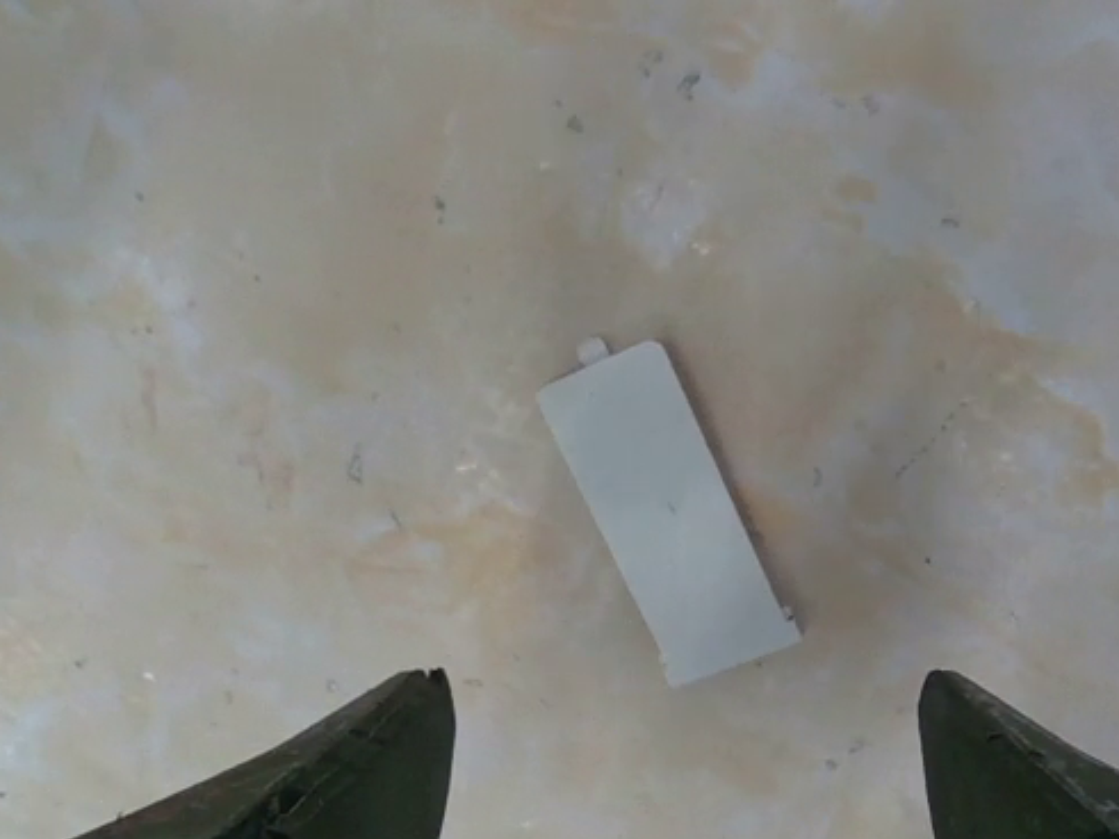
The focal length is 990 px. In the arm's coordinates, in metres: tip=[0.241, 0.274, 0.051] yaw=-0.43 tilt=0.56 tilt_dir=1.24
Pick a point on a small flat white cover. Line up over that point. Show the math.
Small flat white cover: pixel (671, 507)
Where the gripper would land: (693, 603)
Offset right in the picture ≈ -0.004 m
Offset up in the picture ≈ 0.019 m
Picture right, in the arm's axes = (cos(yaw), sin(yaw)) = (cos(-0.43), sin(-0.43)) = (0.909, -0.417)
Picture up, in the arm's axes = (-sin(yaw), cos(yaw)) = (0.417, 0.909)
Move = offset right × picture right + offset up × picture up = -0.004 × (0.909, -0.417) + 0.019 × (0.417, 0.909) = (0.004, 0.019) m
Goal = tip + move = (0.241, 0.274) + (0.004, 0.019) = (0.245, 0.293) m
Length of the move = √(0.004² + 0.019²) = 0.019 m
Already lined up (within 0.02 m)? 0.019 < 0.02, so yes
